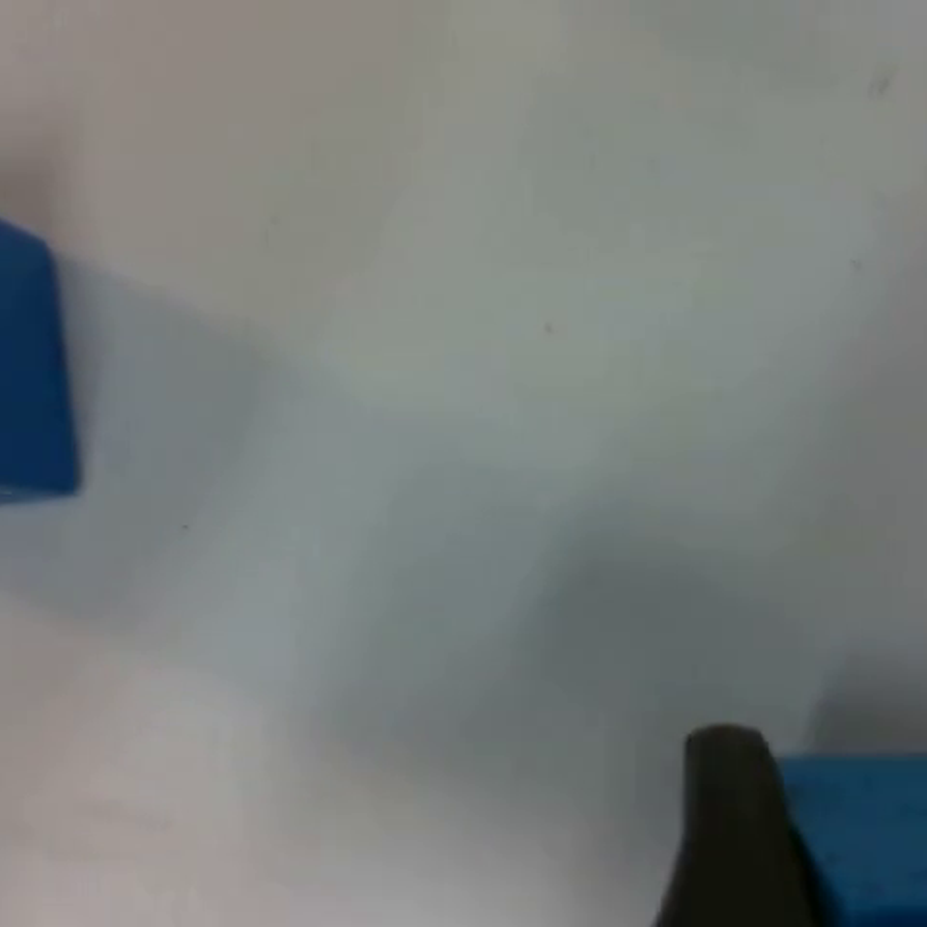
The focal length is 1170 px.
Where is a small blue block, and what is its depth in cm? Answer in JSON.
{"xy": [12, 423], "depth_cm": 13.2}
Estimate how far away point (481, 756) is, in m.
0.147
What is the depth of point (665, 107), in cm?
14.5
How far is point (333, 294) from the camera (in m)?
0.145
